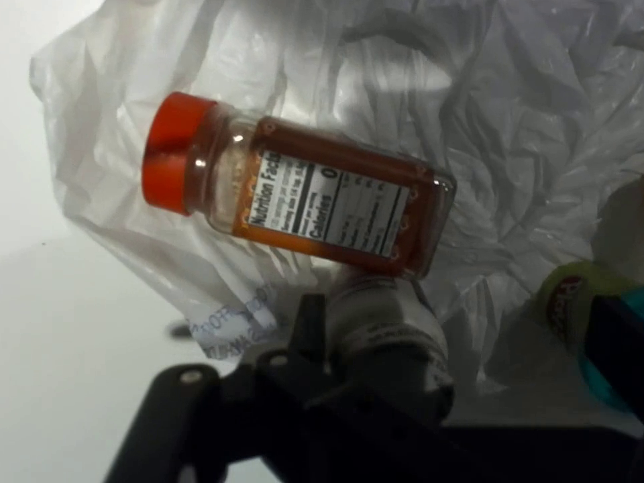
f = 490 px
### the depth at the pale bottle near <384, 322>? [centimeters] Roughly is fine.
Approximately 16cm

### What is the depth value of the point at <321, 98>? [centimeters] Roughly is fine.
Approximately 20cm

### Estimate the camera's range to the red-capped spice jar near <330, 195>. [centimeters] Roughly is fine.
Approximately 17cm

